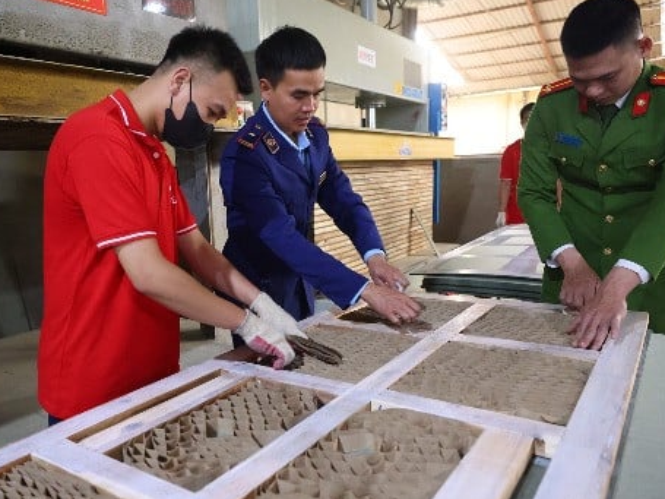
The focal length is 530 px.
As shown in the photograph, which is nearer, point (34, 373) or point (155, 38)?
point (155, 38)

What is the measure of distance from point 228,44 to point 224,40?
0.02m

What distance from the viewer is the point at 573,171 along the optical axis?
6.41ft

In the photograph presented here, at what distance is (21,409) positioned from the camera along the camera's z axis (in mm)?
2650

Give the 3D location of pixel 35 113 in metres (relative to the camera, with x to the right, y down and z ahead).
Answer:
(-1.01, -0.46, 1.71)

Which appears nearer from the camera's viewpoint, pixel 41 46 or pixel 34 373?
pixel 41 46

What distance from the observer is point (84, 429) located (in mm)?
892

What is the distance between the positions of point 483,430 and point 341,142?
324cm

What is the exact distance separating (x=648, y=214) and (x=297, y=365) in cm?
115

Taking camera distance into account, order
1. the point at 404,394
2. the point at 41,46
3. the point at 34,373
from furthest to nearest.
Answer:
the point at 34,373 → the point at 41,46 → the point at 404,394

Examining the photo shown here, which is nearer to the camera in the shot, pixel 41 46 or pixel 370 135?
pixel 41 46

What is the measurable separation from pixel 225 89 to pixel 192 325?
296 centimetres

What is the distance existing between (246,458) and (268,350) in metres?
0.47

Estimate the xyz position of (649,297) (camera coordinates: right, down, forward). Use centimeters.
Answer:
(111, 17, 199)

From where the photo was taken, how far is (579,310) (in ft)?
5.61

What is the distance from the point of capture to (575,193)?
6.51 ft

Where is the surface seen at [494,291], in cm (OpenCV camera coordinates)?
(70, 19, 240)

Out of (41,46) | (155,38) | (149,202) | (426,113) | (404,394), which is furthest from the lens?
(426,113)

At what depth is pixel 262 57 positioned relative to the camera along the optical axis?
1846 mm

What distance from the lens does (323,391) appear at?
1.09m

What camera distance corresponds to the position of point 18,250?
150 inches

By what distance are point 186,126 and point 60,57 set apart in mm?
903

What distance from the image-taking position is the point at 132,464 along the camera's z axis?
0.82m
